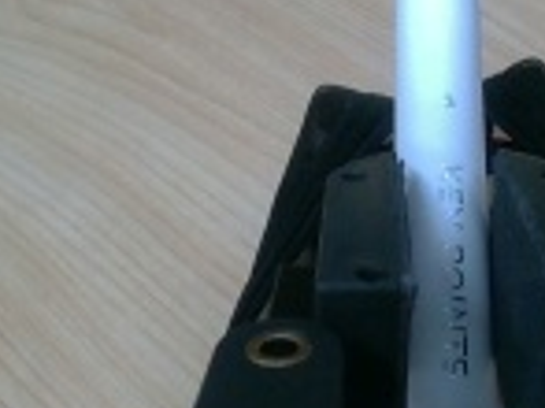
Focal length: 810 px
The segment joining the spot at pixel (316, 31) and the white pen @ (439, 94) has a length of 21.1 cm.
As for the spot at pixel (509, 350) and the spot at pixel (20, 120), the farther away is the spot at pixel (20, 120).
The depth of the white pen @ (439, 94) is 10.3 cm.
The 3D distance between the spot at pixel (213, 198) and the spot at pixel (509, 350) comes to 19.4 cm.
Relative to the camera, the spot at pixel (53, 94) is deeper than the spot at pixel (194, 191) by 4.4 cm.
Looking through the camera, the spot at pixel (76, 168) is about 29.6 cm away.
